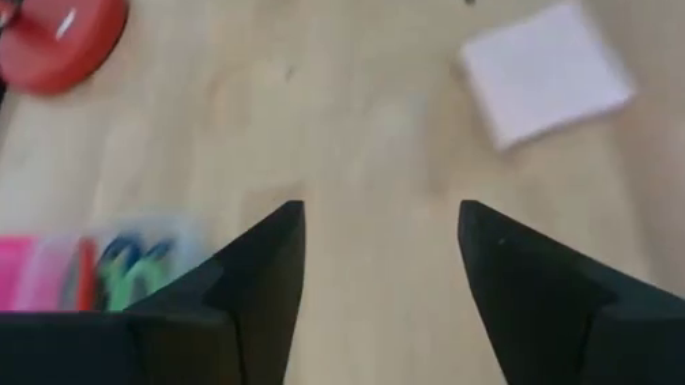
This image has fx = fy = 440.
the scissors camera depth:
27.8 cm.
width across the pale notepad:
8.1 cm.
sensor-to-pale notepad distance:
25.9 cm.
